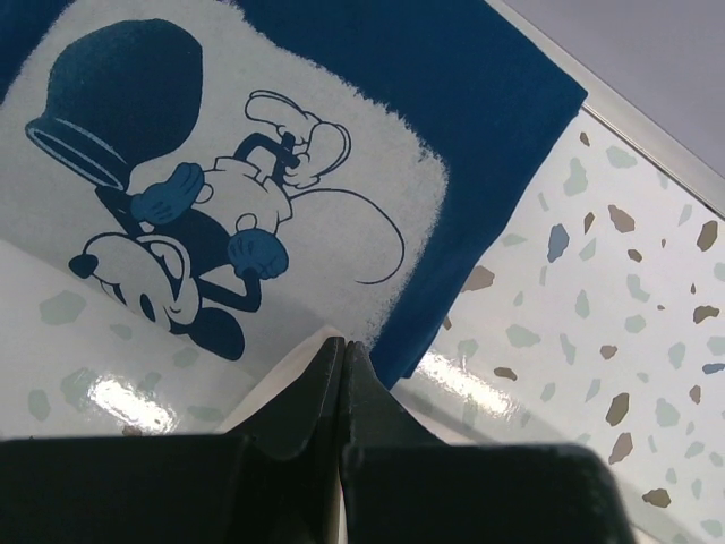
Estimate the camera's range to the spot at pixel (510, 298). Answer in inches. Depth: 9.4 in.
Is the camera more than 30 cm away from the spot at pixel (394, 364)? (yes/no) no
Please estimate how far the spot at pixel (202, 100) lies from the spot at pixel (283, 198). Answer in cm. Just about 5.4 cm.
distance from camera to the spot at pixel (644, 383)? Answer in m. That's 0.256 m.
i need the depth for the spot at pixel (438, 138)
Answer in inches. 7.8 in from the camera.
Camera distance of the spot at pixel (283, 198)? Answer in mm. Depth: 180 mm.
